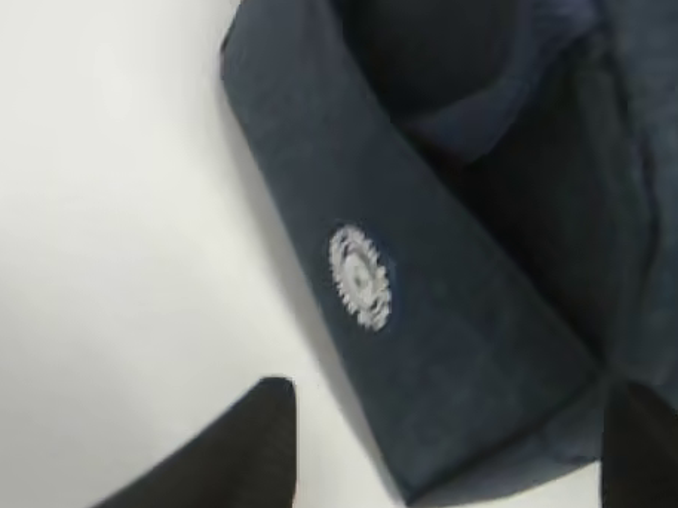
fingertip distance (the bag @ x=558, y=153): 6 cm
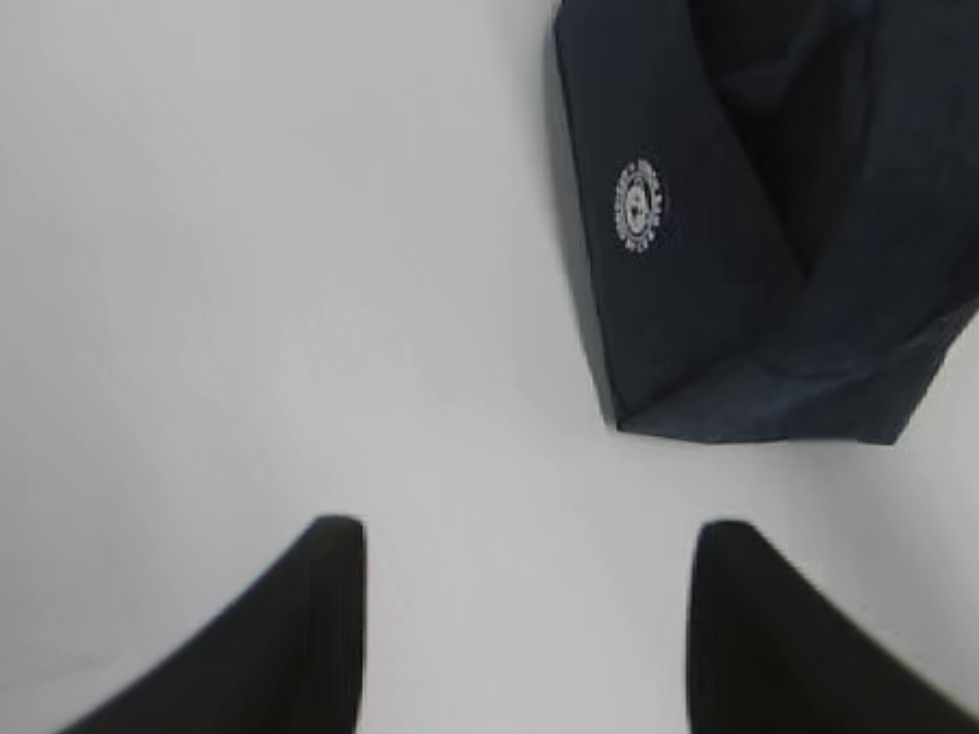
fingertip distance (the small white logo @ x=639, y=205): 27 cm
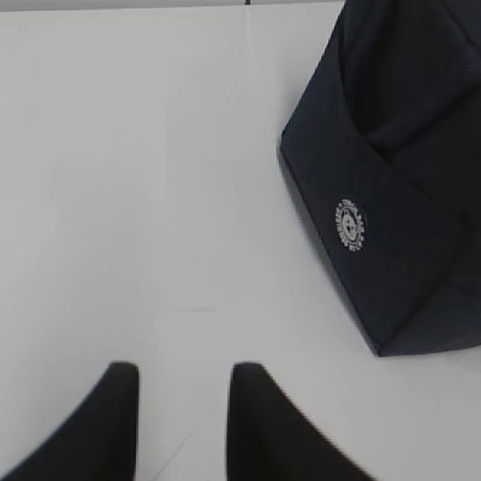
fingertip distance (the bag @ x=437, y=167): 24 cm
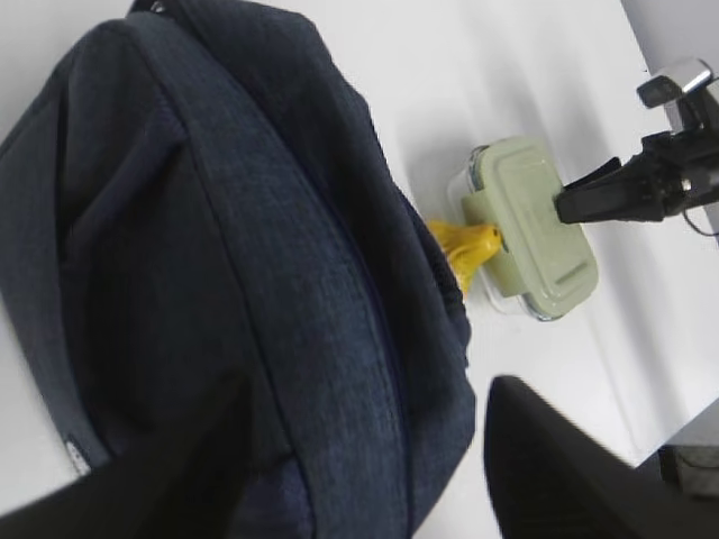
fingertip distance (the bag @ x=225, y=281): 8 cm
